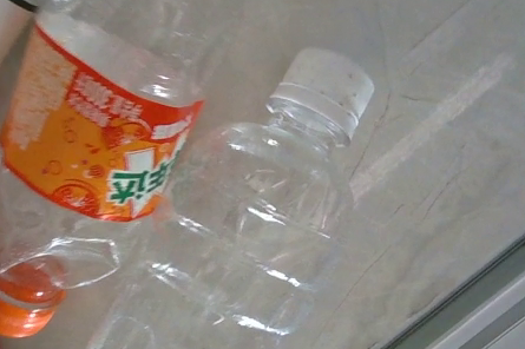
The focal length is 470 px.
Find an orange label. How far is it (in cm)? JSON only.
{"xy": [93, 145], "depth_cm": 12.6}
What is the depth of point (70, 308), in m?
0.200
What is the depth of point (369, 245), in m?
0.197
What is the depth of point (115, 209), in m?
0.140
